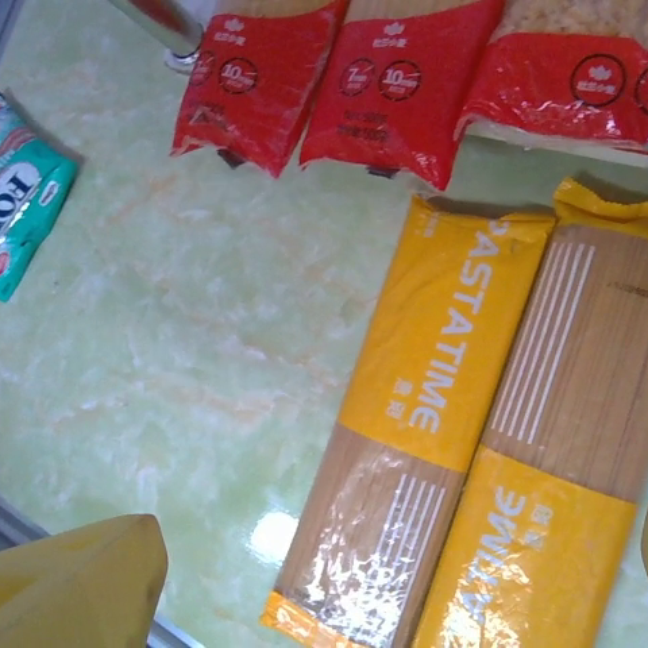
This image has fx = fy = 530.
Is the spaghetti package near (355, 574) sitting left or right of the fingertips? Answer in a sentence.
Relative to my fingers, the spaghetti package near (355, 574) is on my left.
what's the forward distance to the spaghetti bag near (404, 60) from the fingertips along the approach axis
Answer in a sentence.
The fingertips would come level with the spaghetti bag near (404, 60) after a forward move of 21.4 centimeters.
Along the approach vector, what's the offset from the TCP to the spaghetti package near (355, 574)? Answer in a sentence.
Depth-wise, along the approach, the spaghetti package near (355, 574) lies in front of the fingers by 13.9 centimeters.
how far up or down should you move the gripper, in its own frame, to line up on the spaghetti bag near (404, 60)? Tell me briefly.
It's 8.2 centimeters up.
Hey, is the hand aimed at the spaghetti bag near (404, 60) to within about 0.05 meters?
No
